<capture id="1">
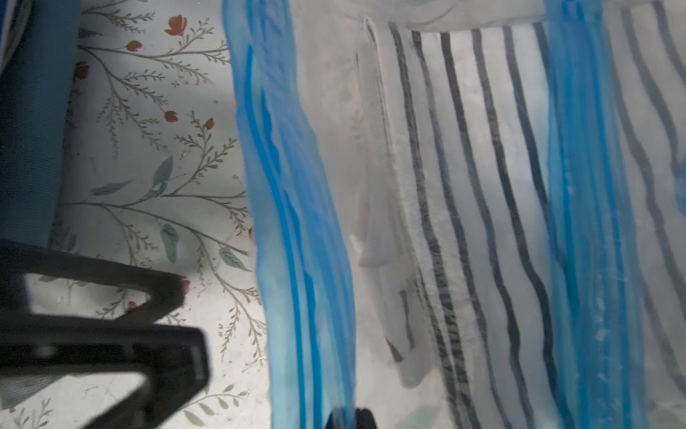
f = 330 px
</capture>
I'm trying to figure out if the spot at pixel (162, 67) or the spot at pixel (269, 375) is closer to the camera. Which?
The spot at pixel (269, 375), I think.
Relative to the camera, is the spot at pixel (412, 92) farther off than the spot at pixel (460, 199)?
yes
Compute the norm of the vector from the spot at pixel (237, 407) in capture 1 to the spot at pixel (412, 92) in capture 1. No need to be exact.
Close to 188 mm.
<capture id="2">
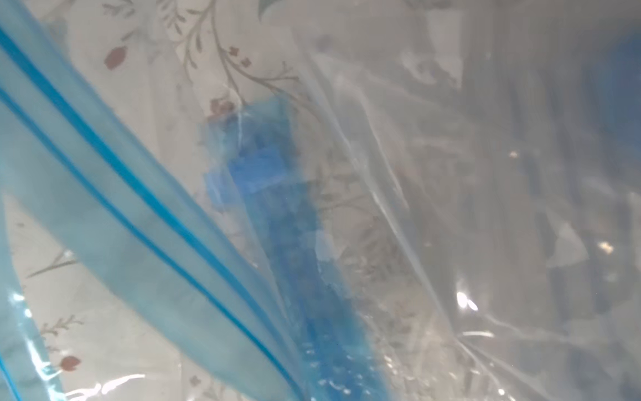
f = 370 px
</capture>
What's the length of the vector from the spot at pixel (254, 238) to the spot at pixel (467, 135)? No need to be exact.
Roughly 98 mm.
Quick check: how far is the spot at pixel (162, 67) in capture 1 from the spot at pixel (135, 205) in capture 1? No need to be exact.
Roughly 92 mm in a straight line.
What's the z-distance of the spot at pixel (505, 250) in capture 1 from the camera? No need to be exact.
That's 152 mm.
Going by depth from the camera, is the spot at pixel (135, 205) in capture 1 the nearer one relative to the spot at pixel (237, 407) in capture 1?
no
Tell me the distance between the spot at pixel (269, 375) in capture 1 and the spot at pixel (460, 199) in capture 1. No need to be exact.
About 134 mm.
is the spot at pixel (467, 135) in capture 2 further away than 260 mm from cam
no
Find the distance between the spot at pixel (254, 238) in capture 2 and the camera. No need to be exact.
149 mm.
